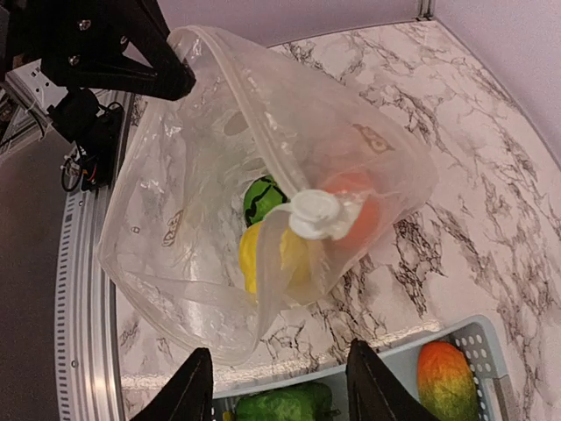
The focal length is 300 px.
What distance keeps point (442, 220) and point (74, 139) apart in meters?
0.580

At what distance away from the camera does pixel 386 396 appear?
62 millimetres

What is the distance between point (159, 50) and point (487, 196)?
16.12 inches

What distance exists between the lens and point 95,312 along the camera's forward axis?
1.214 feet

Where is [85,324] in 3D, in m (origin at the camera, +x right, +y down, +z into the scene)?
(-0.277, 0.172, 0.363)

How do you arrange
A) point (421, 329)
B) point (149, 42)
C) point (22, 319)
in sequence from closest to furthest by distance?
point (149, 42) → point (421, 329) → point (22, 319)

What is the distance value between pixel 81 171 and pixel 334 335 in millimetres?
495

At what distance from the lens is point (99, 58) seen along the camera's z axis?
131 millimetres

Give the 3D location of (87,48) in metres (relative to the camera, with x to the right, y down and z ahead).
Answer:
(-0.095, -0.081, 0.119)

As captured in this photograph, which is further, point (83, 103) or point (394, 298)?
point (83, 103)

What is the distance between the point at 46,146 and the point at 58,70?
0.657 metres

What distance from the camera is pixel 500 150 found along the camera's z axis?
0.361m

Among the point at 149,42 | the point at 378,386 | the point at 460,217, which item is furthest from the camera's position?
the point at 460,217

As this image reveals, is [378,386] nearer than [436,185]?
Yes

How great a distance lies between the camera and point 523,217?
31.1 centimetres

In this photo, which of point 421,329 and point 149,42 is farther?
point 421,329

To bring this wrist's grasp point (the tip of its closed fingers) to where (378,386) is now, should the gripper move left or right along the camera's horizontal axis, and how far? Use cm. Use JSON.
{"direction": "right", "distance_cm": 2.6}

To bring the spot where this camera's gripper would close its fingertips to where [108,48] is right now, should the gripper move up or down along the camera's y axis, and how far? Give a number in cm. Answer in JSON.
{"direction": "up", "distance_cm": 13.9}

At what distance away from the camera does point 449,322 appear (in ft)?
0.929

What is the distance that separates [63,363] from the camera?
1.111 ft

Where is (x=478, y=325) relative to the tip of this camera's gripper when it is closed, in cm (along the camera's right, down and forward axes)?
(17.7, 5.0, 11.4)

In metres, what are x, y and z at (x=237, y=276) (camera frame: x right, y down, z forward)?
(-0.041, 0.080, 0.344)

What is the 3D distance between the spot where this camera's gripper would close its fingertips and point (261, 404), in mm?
189

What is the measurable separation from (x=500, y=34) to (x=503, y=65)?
6.0cm

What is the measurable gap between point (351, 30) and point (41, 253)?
759mm

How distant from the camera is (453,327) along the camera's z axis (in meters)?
0.216

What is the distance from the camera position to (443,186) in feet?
1.172
